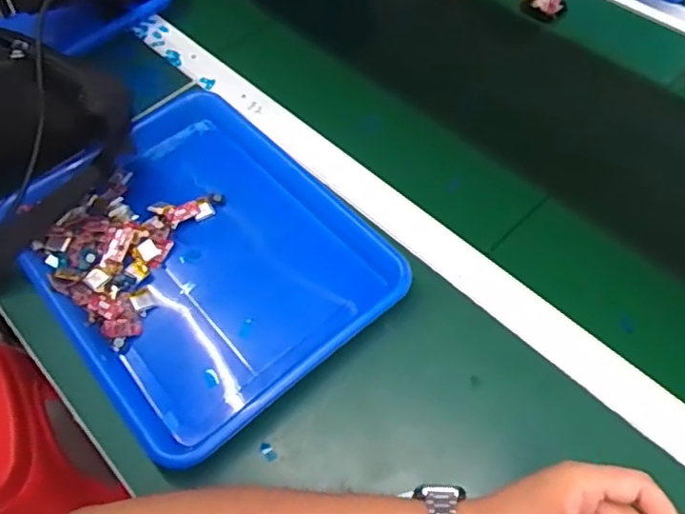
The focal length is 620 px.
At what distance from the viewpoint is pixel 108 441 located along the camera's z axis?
0.653 metres

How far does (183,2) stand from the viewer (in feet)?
2.602

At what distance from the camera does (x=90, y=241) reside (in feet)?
1.858

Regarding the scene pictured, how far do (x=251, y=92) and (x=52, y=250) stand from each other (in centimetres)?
26.3

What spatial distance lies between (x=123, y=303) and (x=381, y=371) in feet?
0.740

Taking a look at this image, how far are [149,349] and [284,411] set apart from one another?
131mm

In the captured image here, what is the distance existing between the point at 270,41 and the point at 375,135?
22.1 centimetres

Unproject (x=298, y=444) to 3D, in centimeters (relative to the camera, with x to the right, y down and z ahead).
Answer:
(-3.3, 13.9, 46.1)

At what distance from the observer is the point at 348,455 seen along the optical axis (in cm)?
46.2

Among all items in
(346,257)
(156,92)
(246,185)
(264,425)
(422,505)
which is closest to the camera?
(422,505)

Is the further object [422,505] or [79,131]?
[79,131]

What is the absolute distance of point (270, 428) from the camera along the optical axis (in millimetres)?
462

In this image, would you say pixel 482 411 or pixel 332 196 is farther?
pixel 332 196

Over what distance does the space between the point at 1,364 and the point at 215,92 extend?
0.506m

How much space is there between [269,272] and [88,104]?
0.205 m

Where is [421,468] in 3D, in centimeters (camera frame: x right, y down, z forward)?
(6.0, 16.0, 46.8)

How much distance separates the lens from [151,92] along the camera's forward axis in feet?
2.262

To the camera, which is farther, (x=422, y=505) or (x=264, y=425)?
(x=264, y=425)

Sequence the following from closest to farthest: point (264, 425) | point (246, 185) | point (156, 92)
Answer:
1. point (264, 425)
2. point (246, 185)
3. point (156, 92)

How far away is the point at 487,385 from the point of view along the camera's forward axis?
0.486 meters

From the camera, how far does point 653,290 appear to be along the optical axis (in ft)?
1.708

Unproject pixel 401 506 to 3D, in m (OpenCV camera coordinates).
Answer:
(0.037, 0.154, 0.382)

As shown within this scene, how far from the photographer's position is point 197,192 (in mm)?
592
